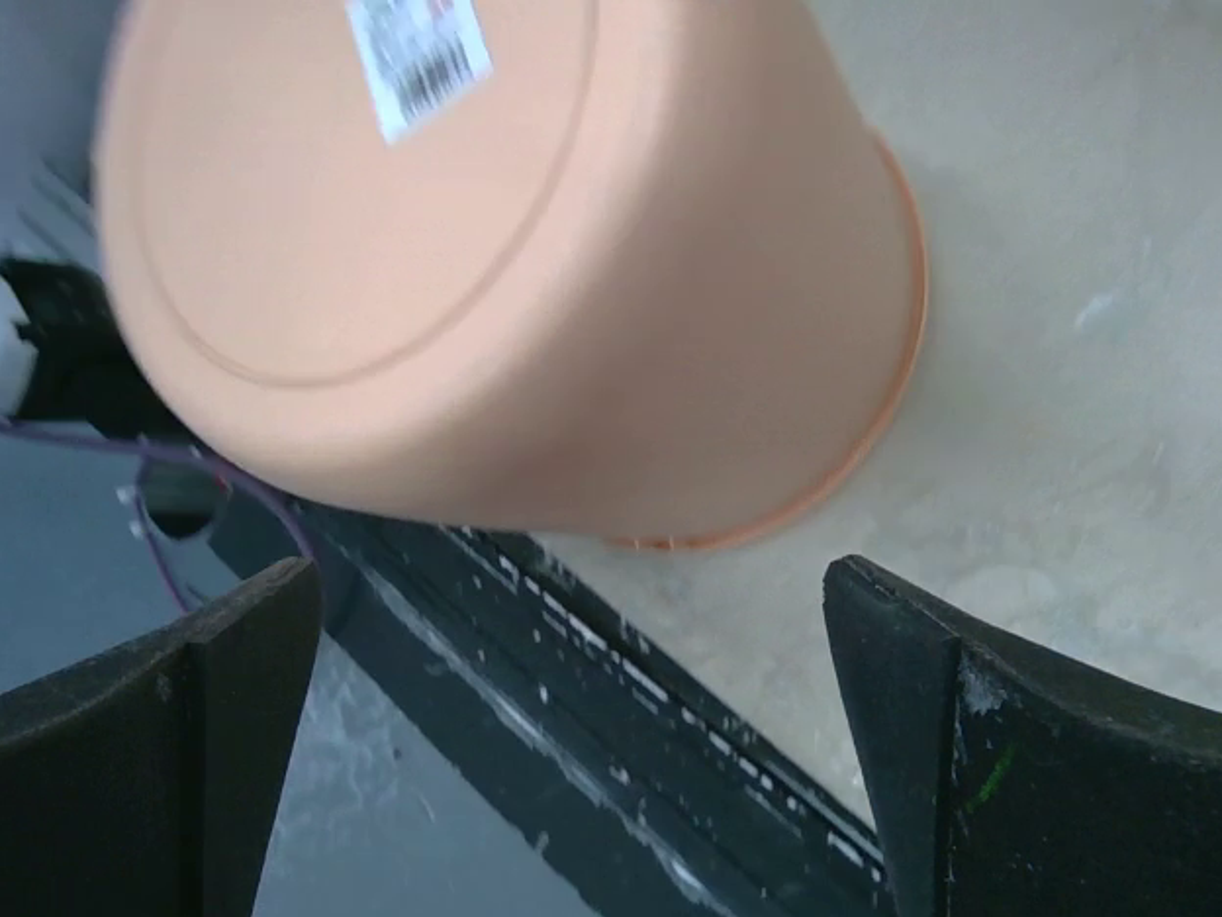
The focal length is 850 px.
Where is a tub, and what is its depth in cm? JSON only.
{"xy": [517, 255], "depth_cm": 18.0}
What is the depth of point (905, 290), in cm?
34.4
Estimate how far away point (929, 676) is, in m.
0.105
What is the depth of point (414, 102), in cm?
19.7
